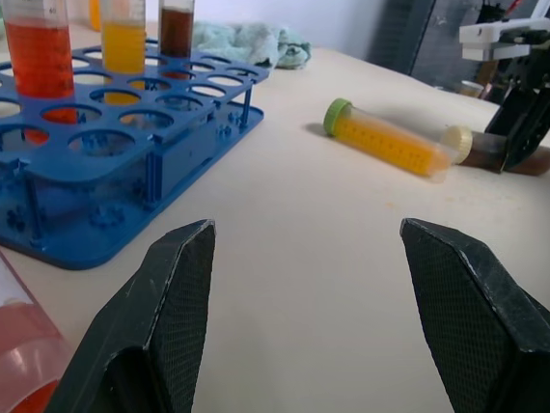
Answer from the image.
Comparing the surface at (x=41, y=242) with the surface at (x=140, y=199), the nearer to the camera is the surface at (x=41, y=242).
The range from the camera to the surface at (x=524, y=120) is 32 cm.
Looking through the camera, the surface at (x=73, y=135) is about 17 cm away.
Depth comparison of the surface at (x=138, y=117) and the surface at (x=276, y=107): the farther is the surface at (x=276, y=107).
